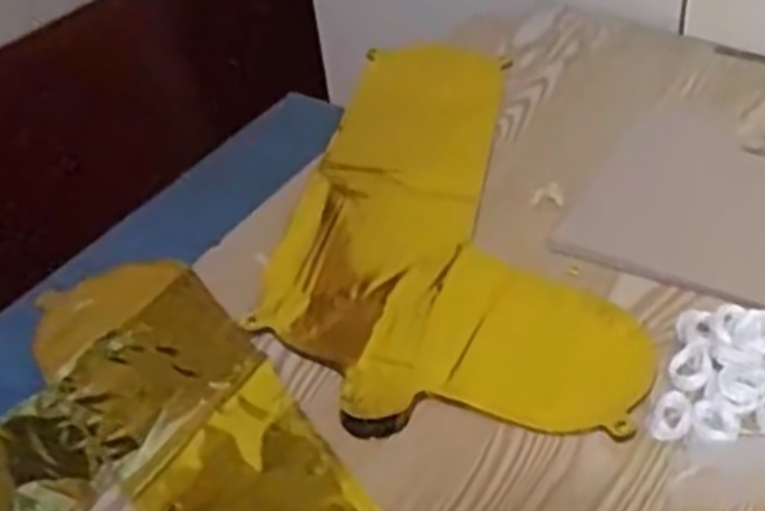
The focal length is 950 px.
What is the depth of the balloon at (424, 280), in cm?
62.8
